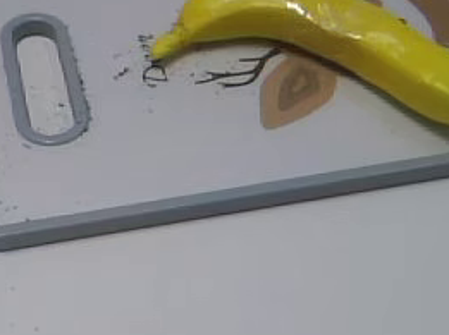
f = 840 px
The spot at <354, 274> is 0 mm above the tabletop.
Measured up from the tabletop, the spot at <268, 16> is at 31 mm.
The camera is 332 mm above the tabletop.
